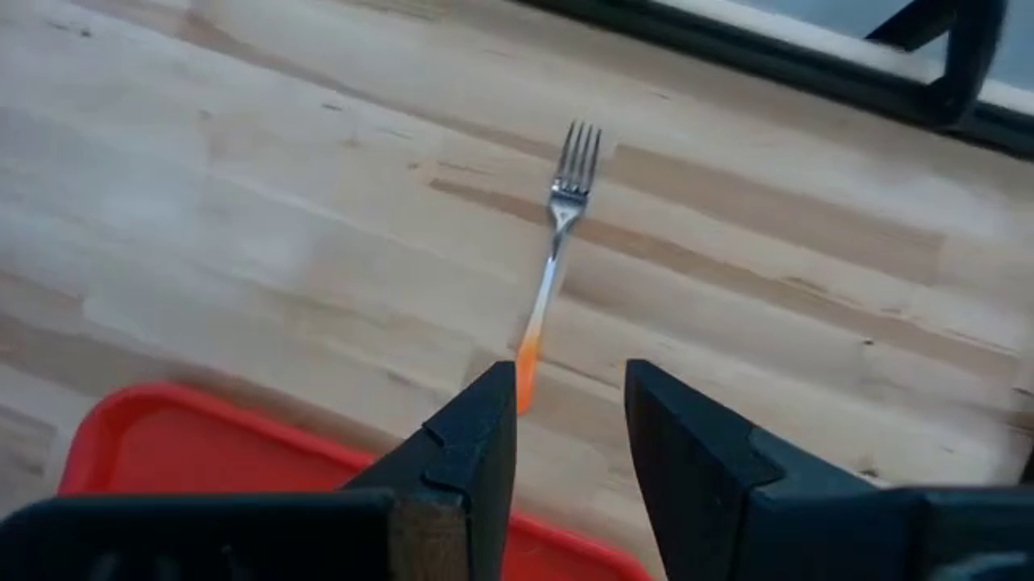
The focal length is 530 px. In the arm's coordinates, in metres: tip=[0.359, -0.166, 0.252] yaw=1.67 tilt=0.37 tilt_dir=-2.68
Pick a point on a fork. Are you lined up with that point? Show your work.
Fork: pixel (563, 226)
Going straight down, the gripper lands at: (590, 312)
Offset right in the image ~ -0.018 m
Offset up in the image ~ 0.060 m
Image right, in the arm's axes = (cos(yaw), sin(yaw)) = (cos(1.67), sin(1.67)) = (-0.099, 0.995)
Image up, in the arm's axes = (-sin(yaw), cos(yaw)) = (-0.995, -0.099)
Move = offset right * image right + offset up * image up = -0.018 * (-0.099, 0.995) + 0.060 * (-0.995, -0.099) = (-0.058, -0.024) m
Goal = tip + move = (0.359, -0.166) + (-0.058, -0.024) = (0.301, -0.190) m
Length of the move = sqrt((-0.058)**2 + (-0.024)**2) = 0.063 m
Lined up (within 0.02 m)? 0.063 >= 0.02, so no
